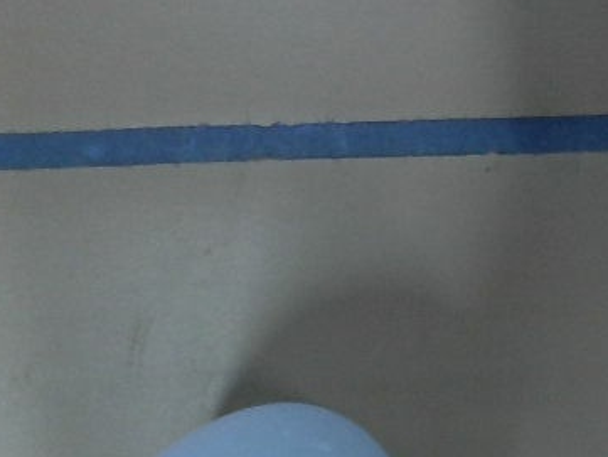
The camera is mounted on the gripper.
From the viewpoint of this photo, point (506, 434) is 8 inches away.
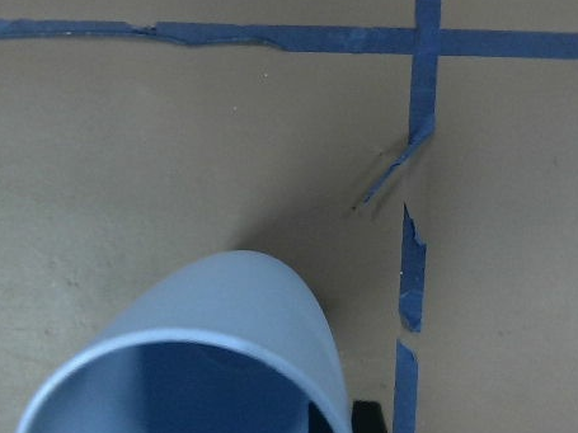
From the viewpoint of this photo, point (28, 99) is 9 inches away.
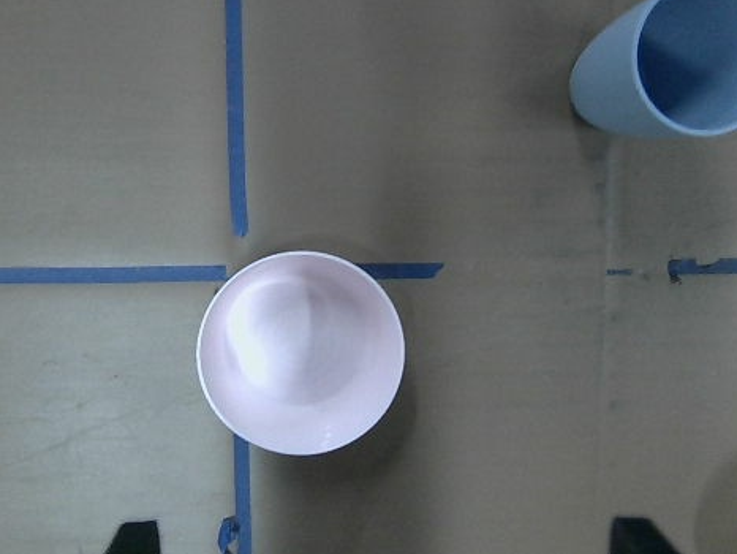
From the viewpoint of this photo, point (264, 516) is 19 inches away.
